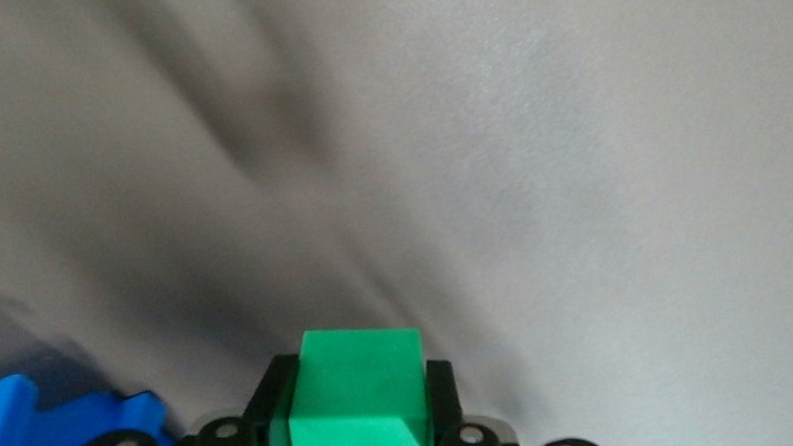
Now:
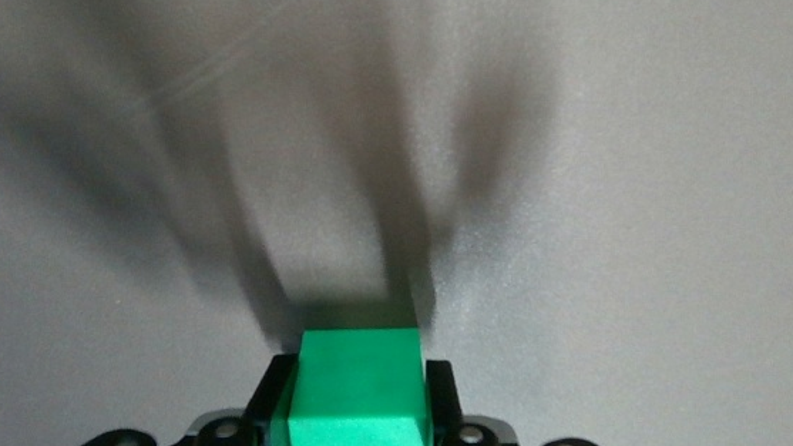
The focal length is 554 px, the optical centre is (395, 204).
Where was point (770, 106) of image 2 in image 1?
[561, 275]
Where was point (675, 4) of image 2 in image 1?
[496, 262]
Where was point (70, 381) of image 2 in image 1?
out of view
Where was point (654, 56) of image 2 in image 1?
[498, 278]
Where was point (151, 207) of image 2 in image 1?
hidden
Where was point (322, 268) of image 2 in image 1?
hidden
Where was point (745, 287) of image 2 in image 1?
[599, 334]
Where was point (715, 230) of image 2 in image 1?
[568, 320]
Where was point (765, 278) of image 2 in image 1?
[607, 328]
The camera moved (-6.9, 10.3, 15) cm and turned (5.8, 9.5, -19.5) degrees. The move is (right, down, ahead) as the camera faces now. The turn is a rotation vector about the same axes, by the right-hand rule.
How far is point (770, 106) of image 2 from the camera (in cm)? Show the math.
In image 1: (561, 275)
Lens distortion: small
With the camera's turn undone = (561, 275) rotated by (-5.8, -9.5, 19.5) degrees = (427, 365)
Disparity in x = 427 - 770 = -343 px
Pixels from centre = 427 - 395 = 32 px
Depth = (focal length * move right - pixels from centre * move ahead) / disparity = (554 * (-6.9) - 32 * 15) / (-343) = (-3822.6 - 480) / (-343) = -4302.6 / (-343) = 12.5 cm
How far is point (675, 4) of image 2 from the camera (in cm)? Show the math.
In image 1: (496, 262)
Lens distortion: small
With the camera's turn undone = (496, 262) rotated by (-5.8, -9.5, 19.5) degrees = (371, 333)
Disparity in y = 333 - 4 = 329 px
Pixels from centre = 333 - 204 = 129 px
Depth = (focal length * move down - pixels from centre * move ahead) / disparity = (554 * 10.3 - 129 * 15) / 329 = (5706.2 - 1935) / 329 = 3771.2 / 329 = 11.5 cm
